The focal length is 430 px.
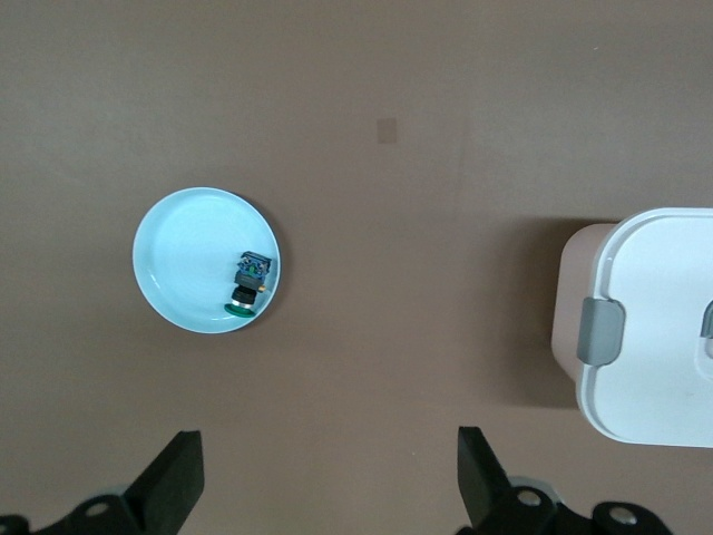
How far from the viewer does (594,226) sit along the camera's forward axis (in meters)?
0.50

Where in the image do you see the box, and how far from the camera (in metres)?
(657, 322), 0.402 metres

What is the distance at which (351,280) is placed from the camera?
0.56 m

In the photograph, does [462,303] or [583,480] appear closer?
[462,303]

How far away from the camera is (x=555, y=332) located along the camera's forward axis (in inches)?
21.21

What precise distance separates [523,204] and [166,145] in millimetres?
448

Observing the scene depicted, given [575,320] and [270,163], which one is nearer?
[575,320]

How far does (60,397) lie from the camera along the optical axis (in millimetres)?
592

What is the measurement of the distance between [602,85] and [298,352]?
50.2 cm

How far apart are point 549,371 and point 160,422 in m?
0.54

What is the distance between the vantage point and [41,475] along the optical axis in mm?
614

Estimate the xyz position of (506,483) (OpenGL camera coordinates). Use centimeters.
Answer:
(3.9, -5.7, -11.5)

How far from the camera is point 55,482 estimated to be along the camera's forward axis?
61.6 cm

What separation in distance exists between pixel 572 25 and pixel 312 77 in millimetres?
310

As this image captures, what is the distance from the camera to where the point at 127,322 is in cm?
57.2

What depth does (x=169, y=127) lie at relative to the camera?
0.53 m

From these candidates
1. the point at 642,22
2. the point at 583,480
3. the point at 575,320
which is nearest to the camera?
the point at 575,320

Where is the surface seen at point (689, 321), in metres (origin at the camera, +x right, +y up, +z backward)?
(0.308, -0.046, -0.401)
